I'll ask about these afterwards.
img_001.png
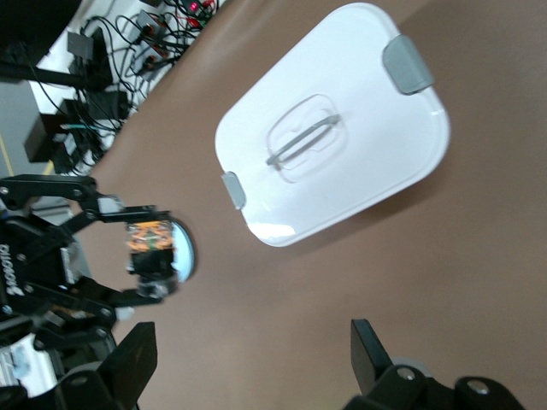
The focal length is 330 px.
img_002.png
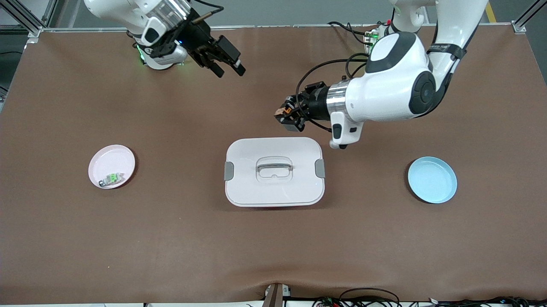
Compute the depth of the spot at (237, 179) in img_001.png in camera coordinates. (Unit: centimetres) 55.0 cm
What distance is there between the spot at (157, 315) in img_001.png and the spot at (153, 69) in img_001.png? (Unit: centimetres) 74.2 cm
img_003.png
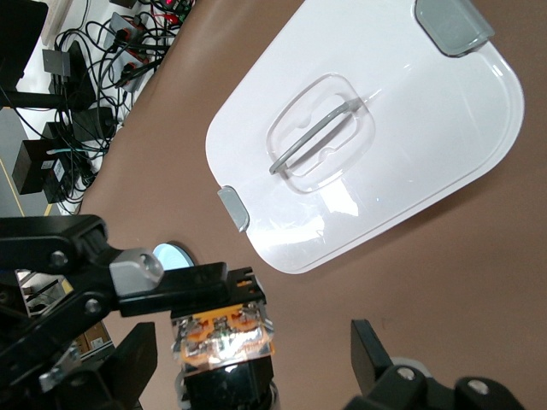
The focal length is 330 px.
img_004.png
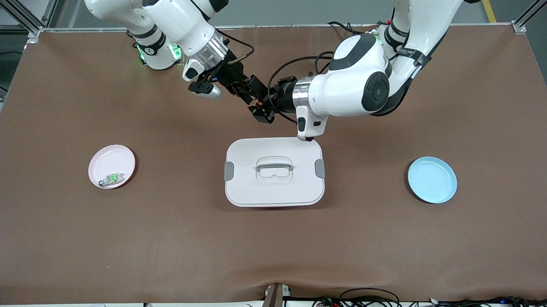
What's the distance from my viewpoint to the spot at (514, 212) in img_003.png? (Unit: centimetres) 38.8 cm
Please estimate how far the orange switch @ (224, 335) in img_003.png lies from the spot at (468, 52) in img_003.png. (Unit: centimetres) 27.7 cm
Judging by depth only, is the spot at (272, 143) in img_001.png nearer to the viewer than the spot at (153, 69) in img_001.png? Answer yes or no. yes
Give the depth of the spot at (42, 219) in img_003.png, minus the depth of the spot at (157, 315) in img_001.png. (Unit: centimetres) -85.8 cm
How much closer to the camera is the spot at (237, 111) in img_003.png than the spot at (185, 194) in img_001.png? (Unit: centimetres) 46.7 cm
